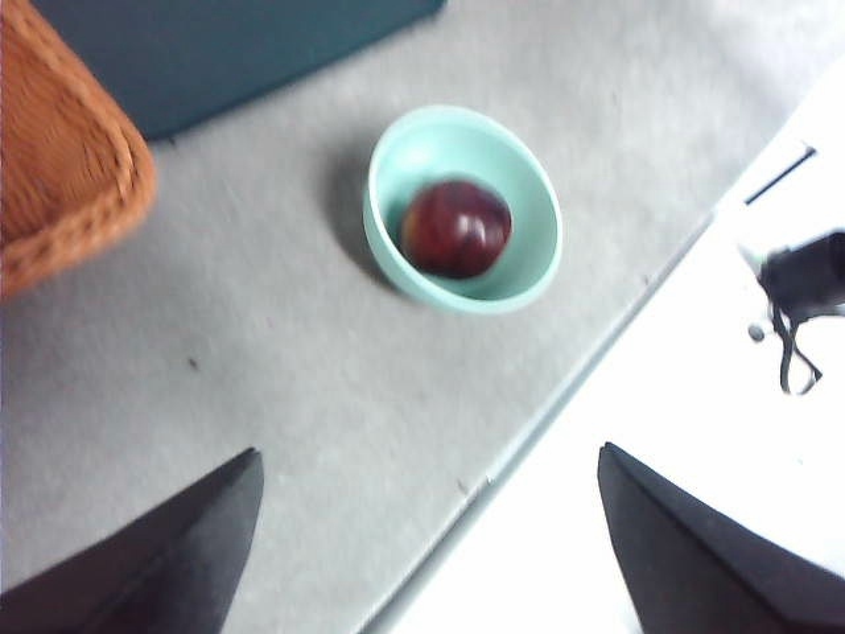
Q1. If a report wrongly lists one of the bowl at <436, 144> or the dark maroon plum as the smaller, which one does it list?
(a) the dark maroon plum
(b) the bowl
A1. b

Q2. Claim one: the dark maroon plum is bigger than the bowl at <436, 144>. Claim two: the bowl at <436, 144> is bigger than the dark maroon plum. Which claim is false, claim one or claim two?
(a) claim one
(b) claim two
A2. a

Q3. Using clock directions with 12 straight ahead, is the basket at <77, 161> nearer 9 o'clock or 3 o'clock for someone behind the camera facing the same way?
(a) 9 o'clock
(b) 3 o'clock
A3. a

Q4. Which direction, right or left, would a camera pan that heads toward the basket at <77, 161>?
(a) left
(b) right
A4. a

